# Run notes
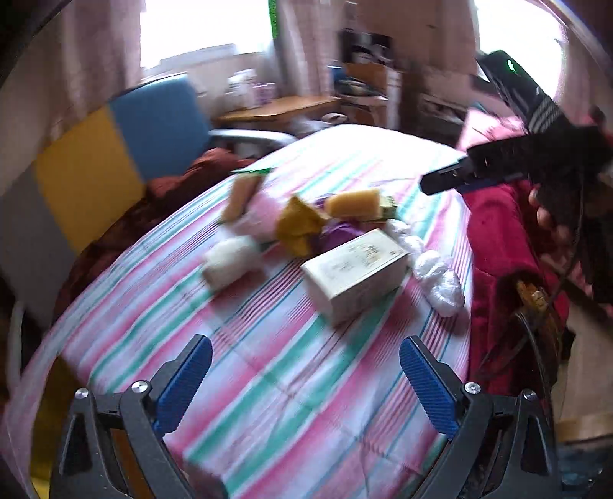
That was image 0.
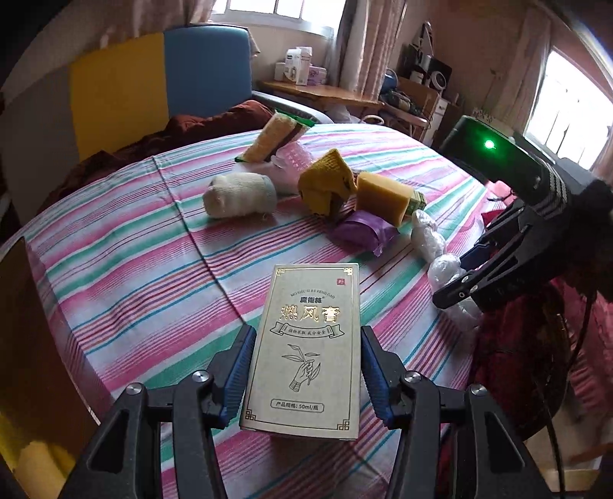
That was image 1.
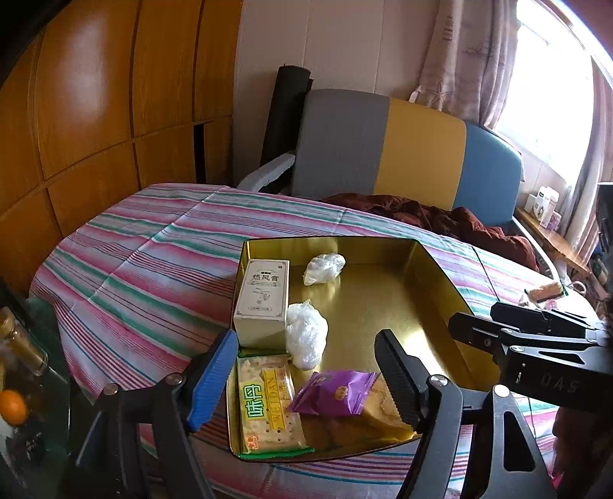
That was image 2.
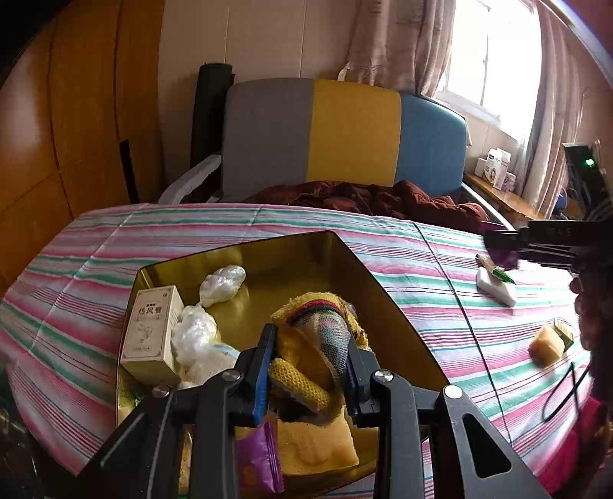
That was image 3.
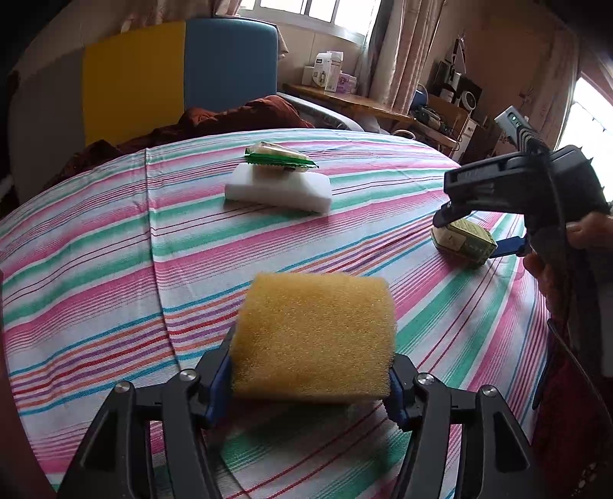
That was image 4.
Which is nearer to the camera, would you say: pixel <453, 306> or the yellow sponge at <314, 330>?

The yellow sponge at <314, 330>

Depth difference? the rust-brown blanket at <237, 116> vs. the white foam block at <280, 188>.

0.199 metres

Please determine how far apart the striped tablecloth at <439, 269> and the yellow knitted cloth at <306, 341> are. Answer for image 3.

0.361 metres

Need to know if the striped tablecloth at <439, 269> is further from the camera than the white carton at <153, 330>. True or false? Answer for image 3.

True

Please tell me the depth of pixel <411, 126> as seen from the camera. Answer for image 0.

1.992 metres

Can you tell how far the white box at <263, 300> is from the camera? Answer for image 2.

0.234 metres

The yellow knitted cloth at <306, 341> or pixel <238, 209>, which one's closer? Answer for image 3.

The yellow knitted cloth at <306, 341>

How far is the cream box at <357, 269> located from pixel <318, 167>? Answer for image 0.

0.341 metres

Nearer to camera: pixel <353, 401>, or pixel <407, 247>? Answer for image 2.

Pixel <353, 401>

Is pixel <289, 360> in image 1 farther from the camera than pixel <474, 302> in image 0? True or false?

False

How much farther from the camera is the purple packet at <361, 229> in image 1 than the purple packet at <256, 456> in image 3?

0.109 metres

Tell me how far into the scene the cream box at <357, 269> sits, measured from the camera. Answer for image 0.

0.217 metres

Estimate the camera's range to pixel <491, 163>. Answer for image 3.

0.944 metres

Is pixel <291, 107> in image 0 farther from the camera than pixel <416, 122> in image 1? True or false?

False

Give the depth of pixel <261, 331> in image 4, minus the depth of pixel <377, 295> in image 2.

-0.234 metres

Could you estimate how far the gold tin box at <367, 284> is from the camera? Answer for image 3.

0.265 metres

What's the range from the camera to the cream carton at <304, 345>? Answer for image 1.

0.105 metres

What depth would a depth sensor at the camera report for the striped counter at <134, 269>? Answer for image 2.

0.323 metres

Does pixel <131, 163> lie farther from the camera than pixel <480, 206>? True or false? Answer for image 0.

True

